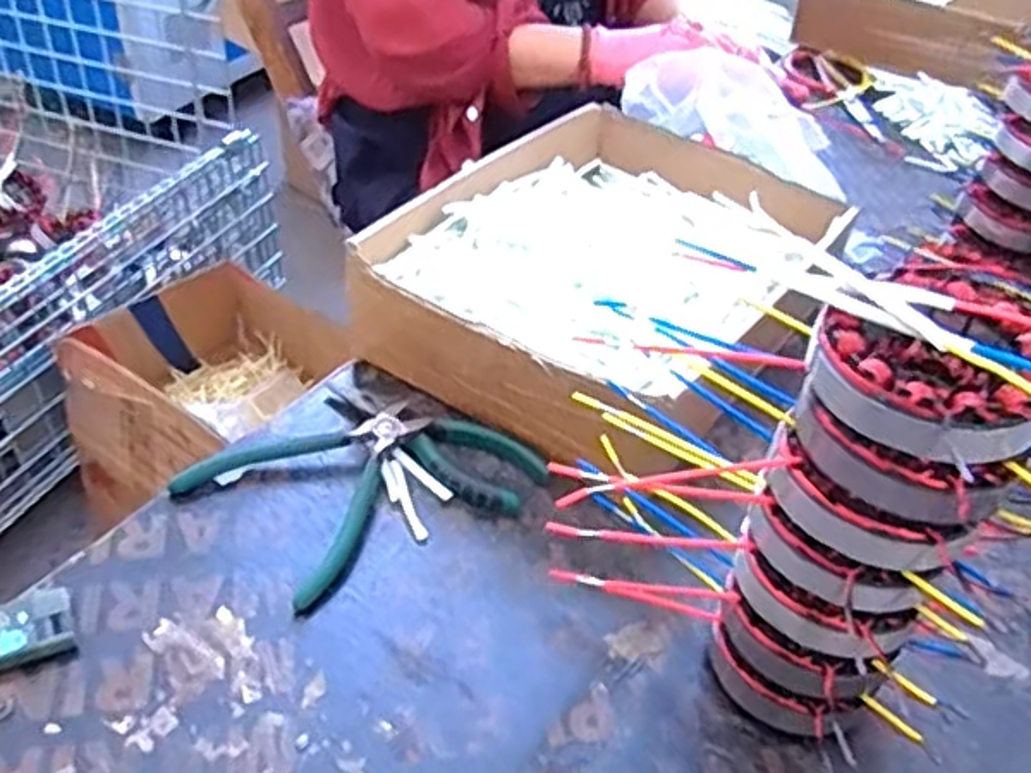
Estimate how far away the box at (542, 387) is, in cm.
71.2
